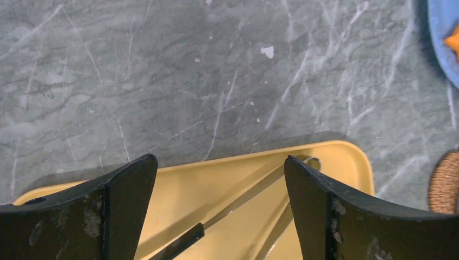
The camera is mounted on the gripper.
Exercise: find the lateral displacement from the fingertips to the wicker coaster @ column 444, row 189. [mm] right by 221 mm
For alignment with the yellow tray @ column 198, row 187, what lateral step should the arm take in mm? left by 21 mm
How far forward must the end effector still travel before its fingertips come level with the wicker coaster in mm? 23 mm
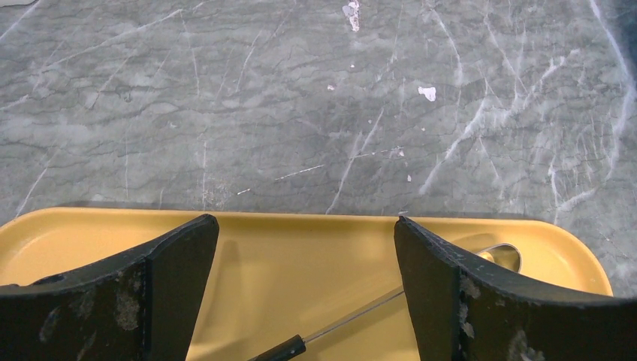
Exercise: find the lateral displacement from the fingertips to the yellow tray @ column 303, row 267. [mm] left by 1 mm
